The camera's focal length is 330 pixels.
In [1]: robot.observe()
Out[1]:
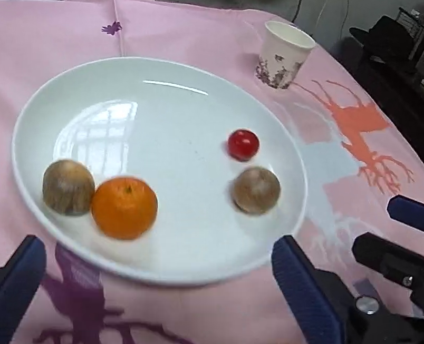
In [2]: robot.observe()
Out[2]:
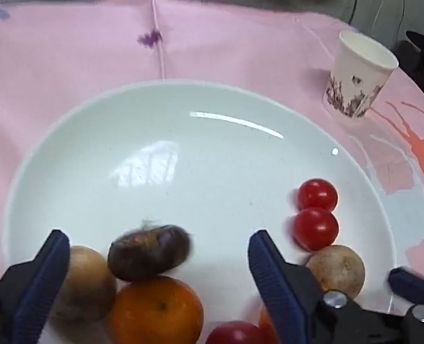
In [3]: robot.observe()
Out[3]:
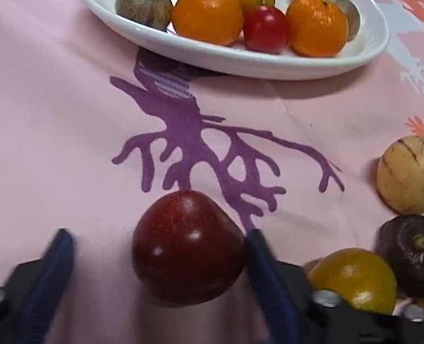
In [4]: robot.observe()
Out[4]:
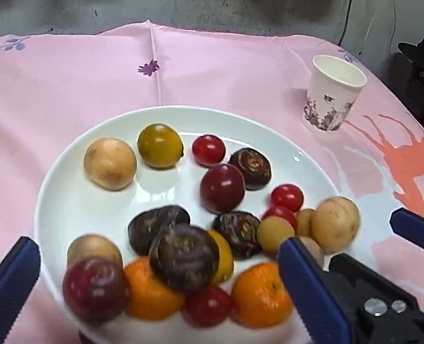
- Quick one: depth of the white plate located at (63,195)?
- 23.9cm
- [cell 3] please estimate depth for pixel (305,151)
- 16.0cm
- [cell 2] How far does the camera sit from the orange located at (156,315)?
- 13.4cm
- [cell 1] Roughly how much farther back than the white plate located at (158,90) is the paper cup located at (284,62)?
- 5.6cm
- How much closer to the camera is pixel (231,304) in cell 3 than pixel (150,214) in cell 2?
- 8.9cm
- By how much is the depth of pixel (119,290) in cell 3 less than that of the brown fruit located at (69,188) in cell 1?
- 8.5cm
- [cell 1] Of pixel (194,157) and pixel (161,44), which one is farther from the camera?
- pixel (161,44)
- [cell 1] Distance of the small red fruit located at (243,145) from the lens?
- 30.2cm
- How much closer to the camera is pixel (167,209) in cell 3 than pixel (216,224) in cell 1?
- 15.4cm
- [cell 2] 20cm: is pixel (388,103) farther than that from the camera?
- yes
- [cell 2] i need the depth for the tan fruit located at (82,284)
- 13.9cm
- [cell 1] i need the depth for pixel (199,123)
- 33.3cm
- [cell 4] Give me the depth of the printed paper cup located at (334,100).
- 35.3cm
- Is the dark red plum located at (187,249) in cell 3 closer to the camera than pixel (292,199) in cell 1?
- yes
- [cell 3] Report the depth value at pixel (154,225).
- 10.1cm
